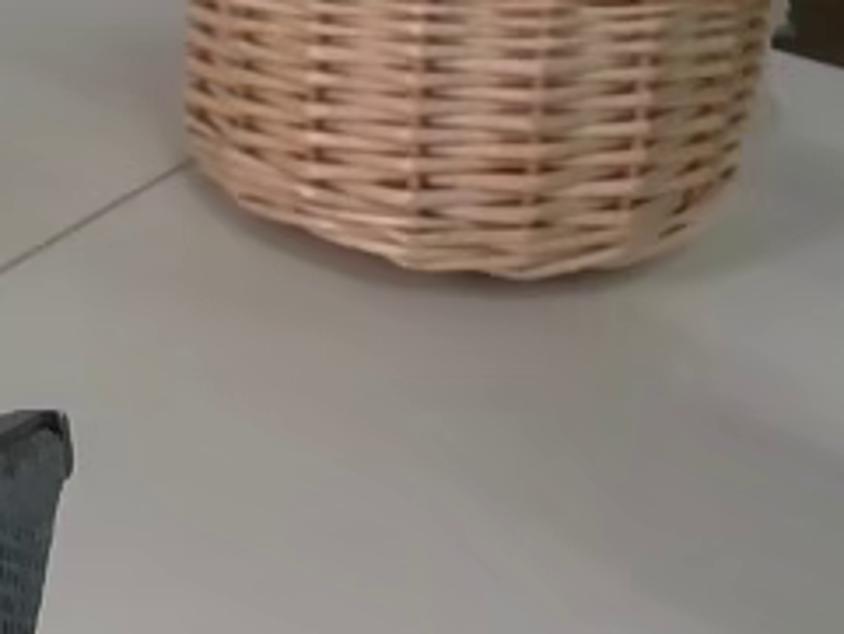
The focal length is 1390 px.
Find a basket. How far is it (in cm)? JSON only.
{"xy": [471, 43], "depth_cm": 37.2}
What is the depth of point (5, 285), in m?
0.394
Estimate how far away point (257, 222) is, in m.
0.447
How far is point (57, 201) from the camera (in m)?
0.442
